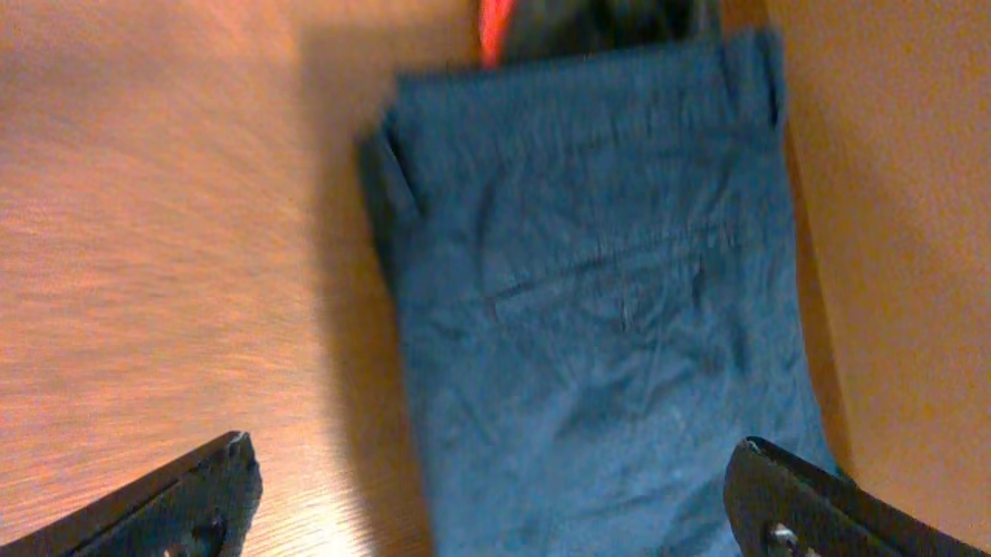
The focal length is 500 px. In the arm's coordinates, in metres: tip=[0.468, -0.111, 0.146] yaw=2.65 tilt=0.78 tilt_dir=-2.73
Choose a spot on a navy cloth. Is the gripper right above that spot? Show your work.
Navy cloth: at (579, 198)
Spot straight below the gripper: (314, 399)
Offset right in the picture ≈ 0.108 m
Offset up in the picture ≈ 0.097 m
Picture right, in the arm's axes = (cos(yaw), sin(yaw)) = (cos(2.65), sin(2.65)) = (-0.882, 0.472)
Picture up, in the arm's axes = (-sin(yaw), cos(yaw)) = (-0.472, -0.882)
Move = offset right × picture right + offset up × picture up = 0.108 × (-0.882, 0.472) + 0.097 × (-0.472, -0.882) = (-0.141, -0.035) m
New position = tip + move = (0.468, -0.111) + (-0.141, -0.035) = (0.327, -0.146) m
Length of the move = √((-0.141)² + (-0.035)²) = 0.145 m
Lined up (within 0.02 m)? 0.145 ≥ 0.02, so no
